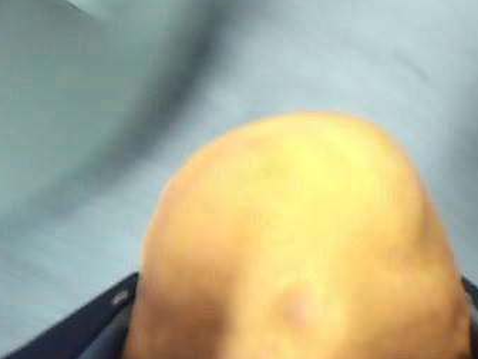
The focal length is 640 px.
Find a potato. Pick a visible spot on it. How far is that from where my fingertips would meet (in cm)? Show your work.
Where the fingertips would meet: pixel (293, 290), depth ≈ 13.4 cm
Potato: pixel (298, 282), depth ≈ 8.7 cm
Ahead = object depth - fingertip depth = 8.7 - 13.4 = -4.7 cm
Right of the fingertips ≈ 0.1 cm
Down from the fingertips ≈ -1.0 cm
Total distance = √(ahead² + right² + down²) = √((-4.7)² + 0.1² + (-1.0)²) = 4.8 cm
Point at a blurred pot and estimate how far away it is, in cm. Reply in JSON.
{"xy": [41, 83], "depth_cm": 22.4}
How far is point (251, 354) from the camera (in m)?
0.08
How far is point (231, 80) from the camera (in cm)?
31.1
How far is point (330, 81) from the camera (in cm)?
30.0
